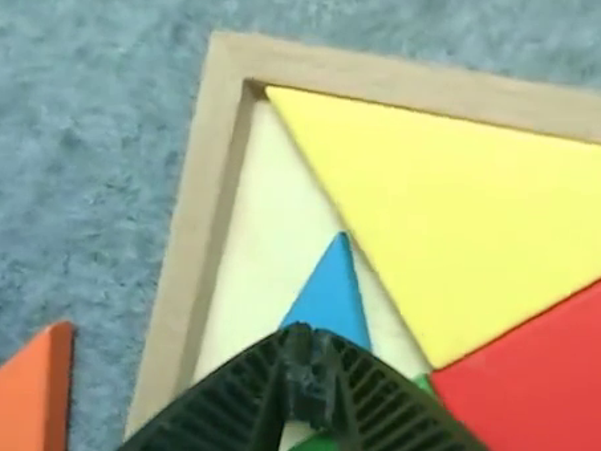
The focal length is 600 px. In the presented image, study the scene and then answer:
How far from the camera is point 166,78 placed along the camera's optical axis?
0.147 metres

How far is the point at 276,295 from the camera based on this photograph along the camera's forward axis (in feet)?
0.441

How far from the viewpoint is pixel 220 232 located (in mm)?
136

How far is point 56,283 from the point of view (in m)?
0.155

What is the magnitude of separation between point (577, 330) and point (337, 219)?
0.174ft

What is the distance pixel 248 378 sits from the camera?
105mm

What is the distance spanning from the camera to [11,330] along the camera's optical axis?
6.24 inches

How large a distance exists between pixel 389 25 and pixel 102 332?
99 mm

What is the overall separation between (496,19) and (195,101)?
70 millimetres

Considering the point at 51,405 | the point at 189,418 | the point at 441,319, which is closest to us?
the point at 189,418

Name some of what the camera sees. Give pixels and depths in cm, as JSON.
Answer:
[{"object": "tray", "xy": [185, 271], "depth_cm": 13.6}]

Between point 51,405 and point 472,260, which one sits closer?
point 472,260

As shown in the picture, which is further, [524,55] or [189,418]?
[524,55]

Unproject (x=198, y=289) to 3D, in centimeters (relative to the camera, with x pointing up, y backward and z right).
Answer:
(-1.4, -13.5, -2.3)

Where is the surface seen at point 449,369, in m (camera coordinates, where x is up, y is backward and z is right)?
(-0.028, -0.116, 0.029)

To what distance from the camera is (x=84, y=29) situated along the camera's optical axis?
154 mm

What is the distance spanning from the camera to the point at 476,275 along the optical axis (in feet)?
0.375

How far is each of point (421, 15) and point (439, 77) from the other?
1.9cm
